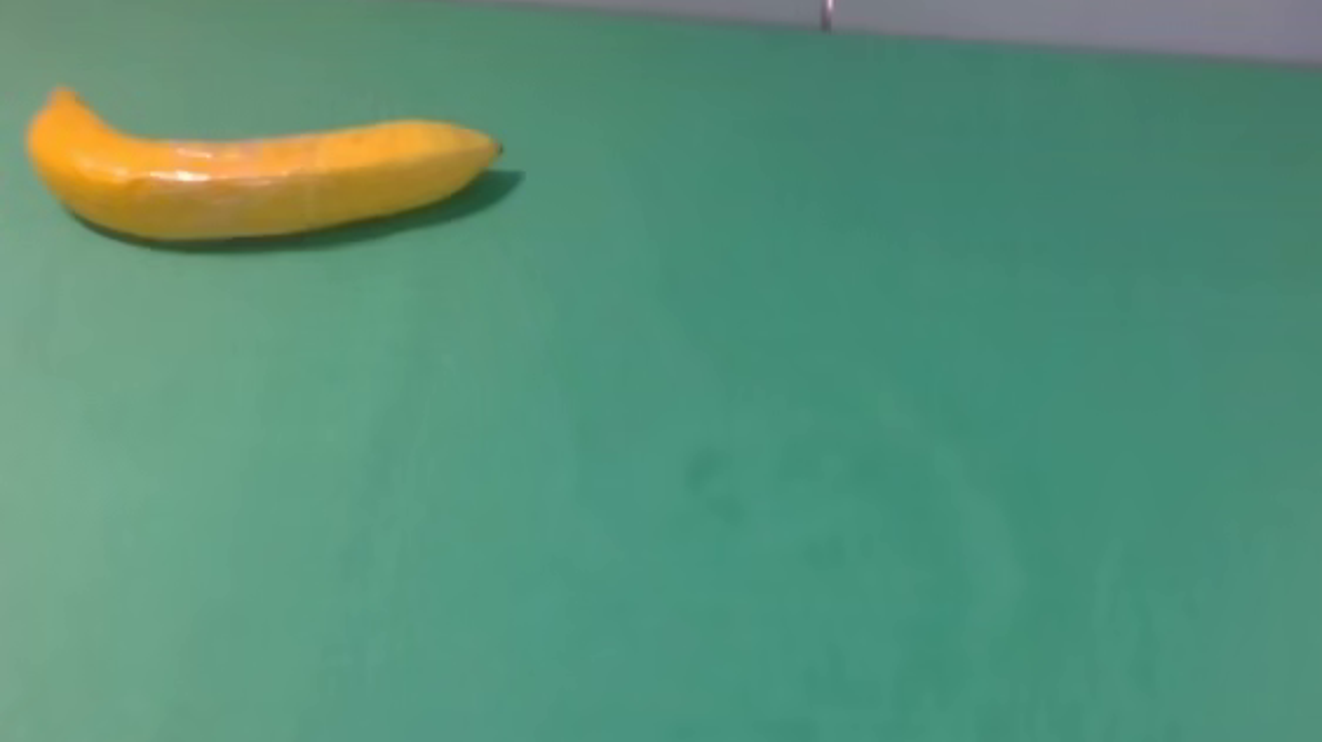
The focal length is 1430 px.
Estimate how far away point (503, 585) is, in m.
0.456
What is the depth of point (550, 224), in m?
0.577
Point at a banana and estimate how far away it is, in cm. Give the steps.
Location: (278, 186)
Opposite edges: (31, 158), (452, 194)
Apparent size = √((452 - 31)² + (194 - 158)²) = 423 px
True size ≈ 16.2 cm
Distance from the camera = focal length · true size / apparent size = 1430 · 16.2 / 423 = 54.8 cm
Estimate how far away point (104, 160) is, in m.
0.551
